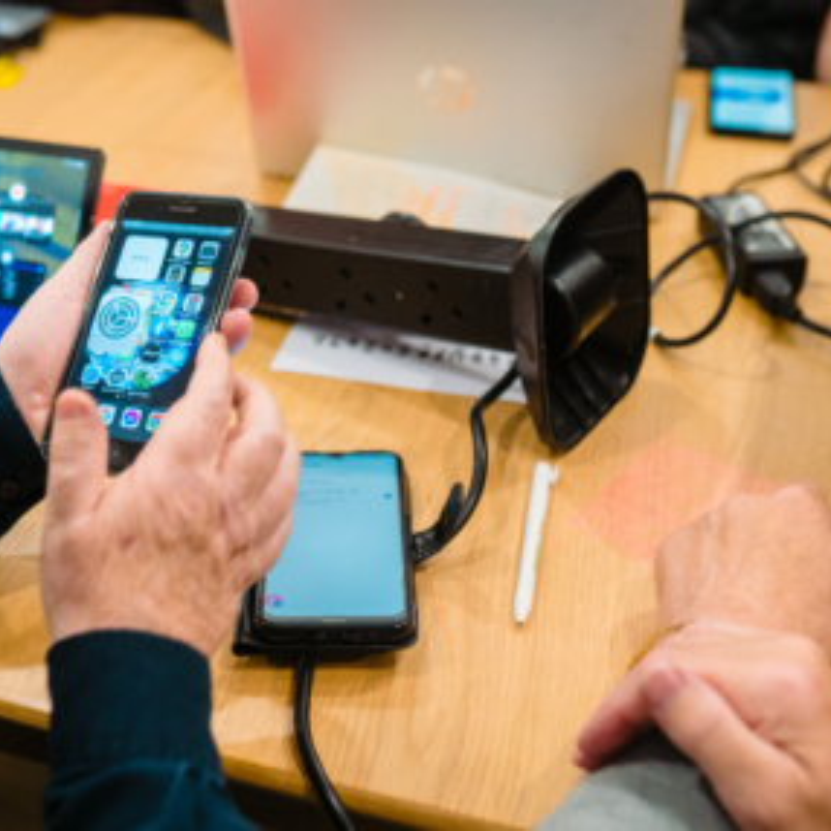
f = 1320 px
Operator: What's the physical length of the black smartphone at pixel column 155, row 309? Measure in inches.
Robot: Maybe 6.0 inches.
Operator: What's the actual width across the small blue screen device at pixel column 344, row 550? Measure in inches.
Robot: Looks like 2.5 inches.
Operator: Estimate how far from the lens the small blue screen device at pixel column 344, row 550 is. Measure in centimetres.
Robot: It's roughly 67.1 centimetres from the lens.
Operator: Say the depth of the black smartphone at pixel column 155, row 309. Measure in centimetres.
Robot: Its depth is about 70.1 centimetres.
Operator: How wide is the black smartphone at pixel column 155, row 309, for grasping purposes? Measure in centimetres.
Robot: Somewhere near 6.9 centimetres.
